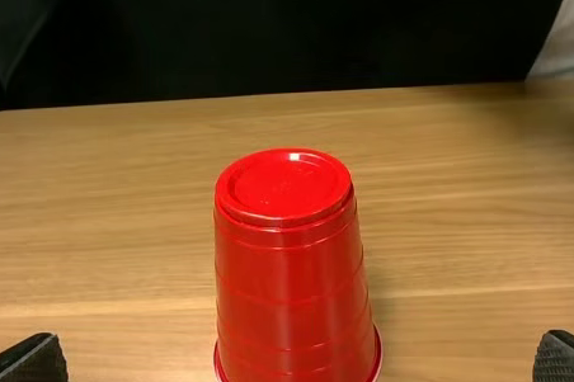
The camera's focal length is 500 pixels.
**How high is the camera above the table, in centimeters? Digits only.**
23

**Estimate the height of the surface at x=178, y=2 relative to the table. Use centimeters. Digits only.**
10

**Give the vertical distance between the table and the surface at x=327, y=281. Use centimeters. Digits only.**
7

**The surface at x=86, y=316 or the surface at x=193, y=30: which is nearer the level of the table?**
surface at x=86, y=316

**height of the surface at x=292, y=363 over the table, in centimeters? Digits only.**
4

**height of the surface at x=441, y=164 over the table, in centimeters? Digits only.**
0

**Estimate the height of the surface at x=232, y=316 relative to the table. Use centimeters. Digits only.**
6

